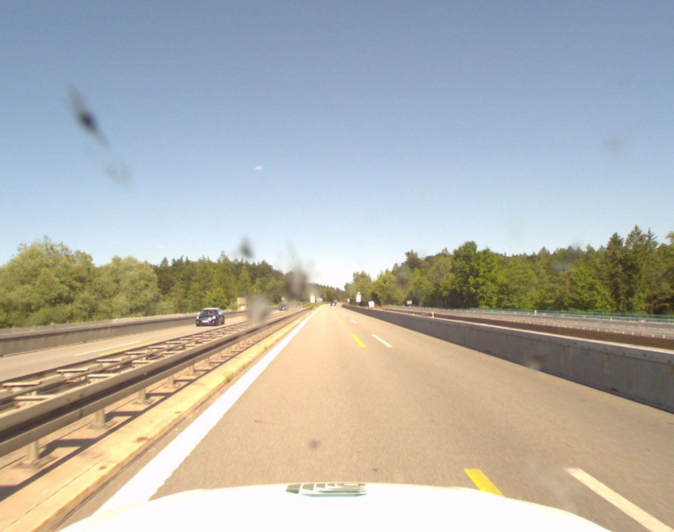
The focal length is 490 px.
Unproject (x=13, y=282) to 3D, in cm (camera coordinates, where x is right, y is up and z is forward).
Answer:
(-3933, -191, 5759)

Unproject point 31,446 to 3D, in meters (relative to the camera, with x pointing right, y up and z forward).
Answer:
(-2.69, -1.56, 4.09)

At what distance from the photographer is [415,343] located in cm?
1713

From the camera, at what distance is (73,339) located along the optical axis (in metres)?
21.1

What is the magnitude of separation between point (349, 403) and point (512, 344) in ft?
22.1

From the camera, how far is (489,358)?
12329mm

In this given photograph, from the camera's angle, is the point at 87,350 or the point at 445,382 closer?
the point at 445,382

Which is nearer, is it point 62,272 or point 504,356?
point 504,356

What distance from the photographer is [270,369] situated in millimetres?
10526

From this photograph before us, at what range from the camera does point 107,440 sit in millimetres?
4779

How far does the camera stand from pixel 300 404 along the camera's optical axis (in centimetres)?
688

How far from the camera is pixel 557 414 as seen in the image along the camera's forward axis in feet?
20.5

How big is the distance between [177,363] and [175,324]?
3028 centimetres

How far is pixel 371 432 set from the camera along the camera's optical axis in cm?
541

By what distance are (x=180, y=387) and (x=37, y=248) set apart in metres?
61.8

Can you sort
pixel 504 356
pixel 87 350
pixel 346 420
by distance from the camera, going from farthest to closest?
pixel 87 350
pixel 504 356
pixel 346 420

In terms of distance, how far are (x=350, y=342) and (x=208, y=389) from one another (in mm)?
10176

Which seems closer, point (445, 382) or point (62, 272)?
point (445, 382)

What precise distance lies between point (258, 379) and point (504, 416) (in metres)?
4.67

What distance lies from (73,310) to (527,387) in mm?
59120

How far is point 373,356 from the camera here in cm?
1292

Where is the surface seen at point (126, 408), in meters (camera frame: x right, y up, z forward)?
(-2.82, -1.88, 6.30)

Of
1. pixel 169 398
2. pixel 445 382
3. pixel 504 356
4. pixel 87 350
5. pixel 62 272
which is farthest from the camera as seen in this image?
pixel 62 272
